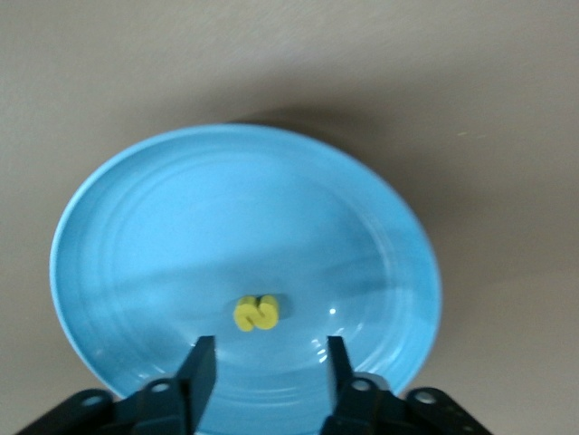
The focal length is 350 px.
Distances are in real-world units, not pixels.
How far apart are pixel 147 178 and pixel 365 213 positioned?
0.104 meters

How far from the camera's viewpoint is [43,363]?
232mm

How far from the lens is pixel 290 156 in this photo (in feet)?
0.505

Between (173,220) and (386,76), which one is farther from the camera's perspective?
(173,220)

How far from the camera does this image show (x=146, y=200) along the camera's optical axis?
170 millimetres

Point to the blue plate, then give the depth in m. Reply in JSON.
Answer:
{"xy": [244, 227], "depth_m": 0.179}

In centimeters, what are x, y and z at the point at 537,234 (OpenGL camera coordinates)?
(13.0, -0.7, -18.3)

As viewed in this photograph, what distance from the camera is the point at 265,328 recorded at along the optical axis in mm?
199

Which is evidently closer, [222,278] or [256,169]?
[256,169]

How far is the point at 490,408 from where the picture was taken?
9.29 inches

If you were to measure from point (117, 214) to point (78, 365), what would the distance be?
130mm

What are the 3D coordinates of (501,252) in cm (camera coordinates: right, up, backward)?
(11.3, -1.7, -18.8)

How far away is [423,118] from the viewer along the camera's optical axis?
161 millimetres

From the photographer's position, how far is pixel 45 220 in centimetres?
18.9

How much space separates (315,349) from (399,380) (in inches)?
1.96

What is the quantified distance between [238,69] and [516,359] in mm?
234

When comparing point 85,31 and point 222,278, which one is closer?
point 85,31

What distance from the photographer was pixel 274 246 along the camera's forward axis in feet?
0.598
